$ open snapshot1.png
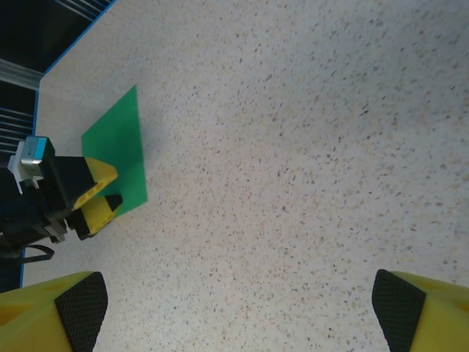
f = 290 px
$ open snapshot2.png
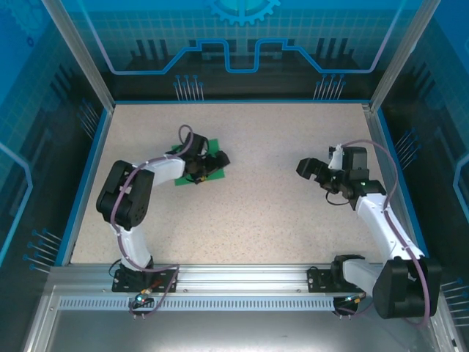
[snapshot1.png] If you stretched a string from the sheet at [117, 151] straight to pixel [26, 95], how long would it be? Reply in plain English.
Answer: The 3D distance between the sheet at [117, 151] and pixel [26, 95] comes to 537 millimetres.
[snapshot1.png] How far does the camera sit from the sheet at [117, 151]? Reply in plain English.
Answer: From the lens, the sheet at [117, 151] is about 455 millimetres away.
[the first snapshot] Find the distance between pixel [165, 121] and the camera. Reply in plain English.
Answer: The estimated depth of pixel [165, 121] from the camera is 381 millimetres.
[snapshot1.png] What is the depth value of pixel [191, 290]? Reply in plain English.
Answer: Pixel [191, 290] has a depth from the camera of 315 millimetres.
